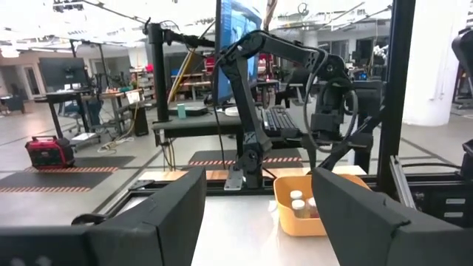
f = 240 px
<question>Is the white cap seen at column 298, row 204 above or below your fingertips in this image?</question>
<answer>below</answer>
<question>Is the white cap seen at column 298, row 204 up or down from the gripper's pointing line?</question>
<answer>down</answer>
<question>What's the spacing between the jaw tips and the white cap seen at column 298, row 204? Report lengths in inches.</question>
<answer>17.2</answer>
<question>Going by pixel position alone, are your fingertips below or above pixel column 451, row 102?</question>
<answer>below</answer>
